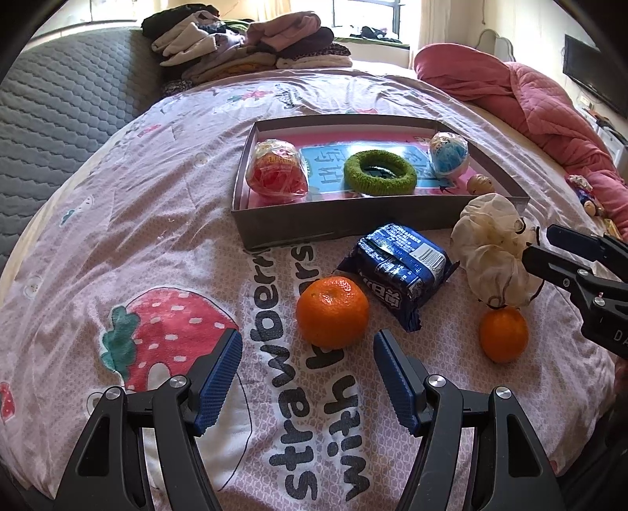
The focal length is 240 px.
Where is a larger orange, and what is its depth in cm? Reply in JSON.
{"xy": [332, 309], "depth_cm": 11.9}
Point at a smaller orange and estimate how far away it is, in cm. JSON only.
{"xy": [502, 327], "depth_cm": 11.1}
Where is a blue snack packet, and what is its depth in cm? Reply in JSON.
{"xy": [400, 265], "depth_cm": 13.3}
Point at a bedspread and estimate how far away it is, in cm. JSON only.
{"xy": [308, 433], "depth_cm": 10.5}
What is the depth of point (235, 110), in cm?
41.2
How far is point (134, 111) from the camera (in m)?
0.65
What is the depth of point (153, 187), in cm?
24.2
